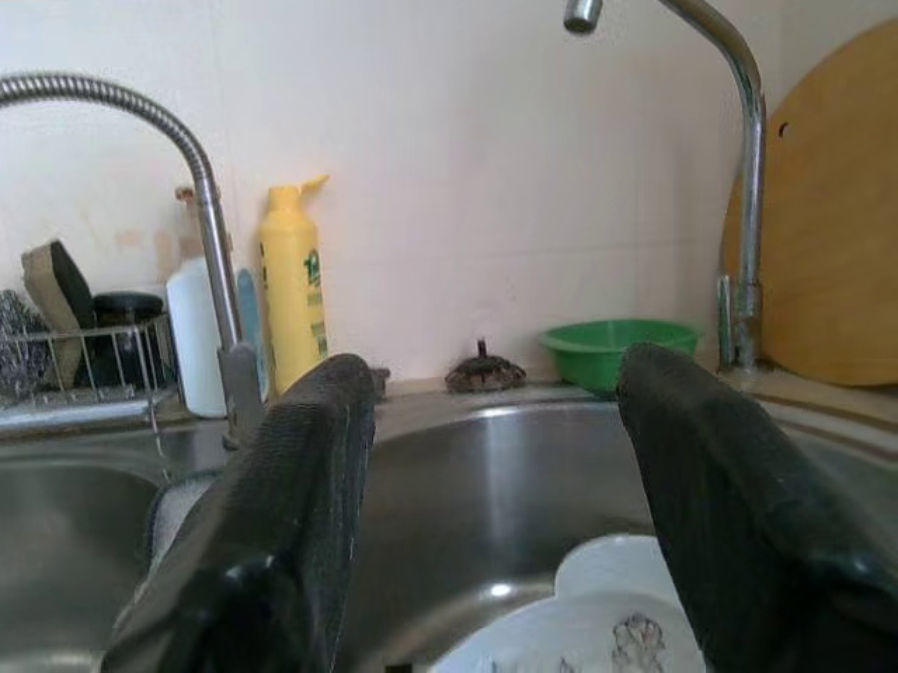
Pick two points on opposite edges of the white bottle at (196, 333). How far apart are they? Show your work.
Real size ≈ 12.4 cm
Edges: (184, 263), (210, 416)
Size in pixels = √((210 − 184)² + (416 − 263)²) = 155 px
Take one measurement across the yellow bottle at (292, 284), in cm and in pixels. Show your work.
Real size ≈ 4.5 cm
Edges: (264, 284), (320, 284)
Size in pixels = 320 − 264 = 56 px
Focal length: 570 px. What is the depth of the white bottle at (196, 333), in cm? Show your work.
Depth = focal length × real size ÷ size in pixels = 570 × 12.4 ÷ 155 = 45.6 cm
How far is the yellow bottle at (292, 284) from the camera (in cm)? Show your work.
Depth = focal length × real size ÷ size in pixels = 570 × 4.5 ÷ 56 = 45.8 cm
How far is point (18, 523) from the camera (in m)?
0.406
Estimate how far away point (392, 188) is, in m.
0.512
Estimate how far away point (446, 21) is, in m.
0.502
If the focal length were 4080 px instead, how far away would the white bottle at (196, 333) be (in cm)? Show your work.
Depth = focal length × real size ÷ size in pixels = 4080 × 12.4 ÷ 155 = 326.4 cm
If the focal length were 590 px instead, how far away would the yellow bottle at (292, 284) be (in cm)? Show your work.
Depth = focal length × real size ÷ size in pixels = 590 × 4.5 ÷ 56 = 47.4 cm
